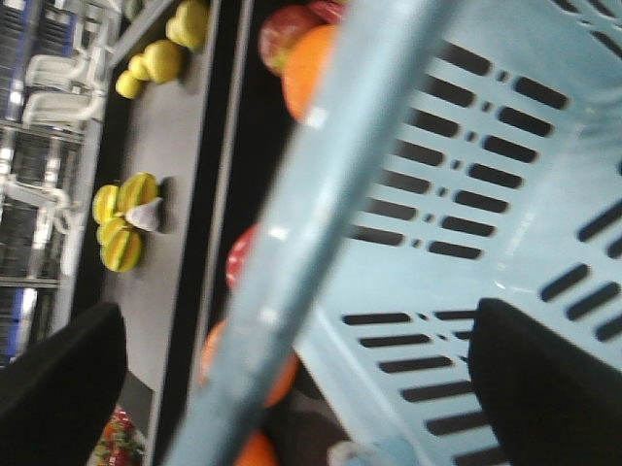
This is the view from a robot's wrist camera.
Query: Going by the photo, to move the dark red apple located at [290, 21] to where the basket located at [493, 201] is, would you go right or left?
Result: right
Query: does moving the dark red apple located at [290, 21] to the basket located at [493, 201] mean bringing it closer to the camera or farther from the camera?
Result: closer
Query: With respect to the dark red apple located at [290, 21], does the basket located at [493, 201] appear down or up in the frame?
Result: down
